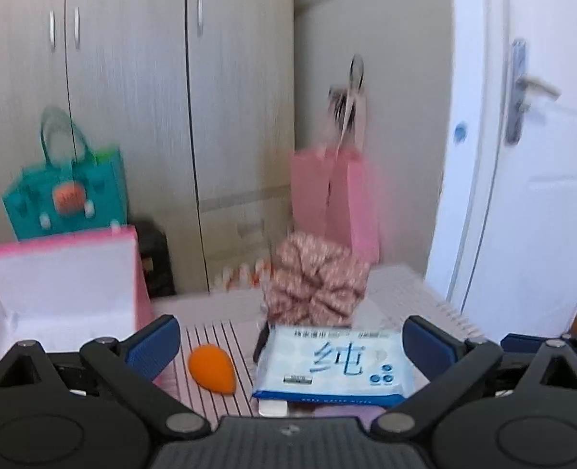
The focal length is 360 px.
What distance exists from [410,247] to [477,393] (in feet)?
2.326

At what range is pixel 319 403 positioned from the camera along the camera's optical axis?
0.255 meters

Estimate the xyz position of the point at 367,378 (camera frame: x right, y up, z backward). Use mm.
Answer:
(60, -109, -252)

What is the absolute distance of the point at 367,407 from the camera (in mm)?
246

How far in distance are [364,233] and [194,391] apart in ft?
1.985

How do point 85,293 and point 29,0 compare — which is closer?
point 85,293

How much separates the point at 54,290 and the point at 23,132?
706mm

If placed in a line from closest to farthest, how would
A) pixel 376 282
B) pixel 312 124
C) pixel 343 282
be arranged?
pixel 343 282, pixel 376 282, pixel 312 124

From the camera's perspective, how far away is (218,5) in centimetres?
88.7

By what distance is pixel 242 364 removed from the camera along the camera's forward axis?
34.4 cm

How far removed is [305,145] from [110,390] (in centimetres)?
113.7

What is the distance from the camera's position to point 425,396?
68 millimetres

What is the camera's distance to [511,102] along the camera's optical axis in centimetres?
59.1

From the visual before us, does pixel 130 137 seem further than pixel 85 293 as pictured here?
Yes

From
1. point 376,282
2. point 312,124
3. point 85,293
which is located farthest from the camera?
point 312,124

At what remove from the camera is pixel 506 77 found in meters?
0.572

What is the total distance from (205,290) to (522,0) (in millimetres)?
1286

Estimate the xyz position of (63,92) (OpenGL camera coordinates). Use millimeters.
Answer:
(-613, 387, -785)

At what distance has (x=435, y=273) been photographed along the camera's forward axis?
0.721m

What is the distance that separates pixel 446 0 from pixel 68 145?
97.7 cm

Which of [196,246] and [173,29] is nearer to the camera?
[173,29]

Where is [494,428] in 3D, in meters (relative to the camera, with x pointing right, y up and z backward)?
(0.039, -0.037, -0.052)

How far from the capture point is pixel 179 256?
1.156 metres
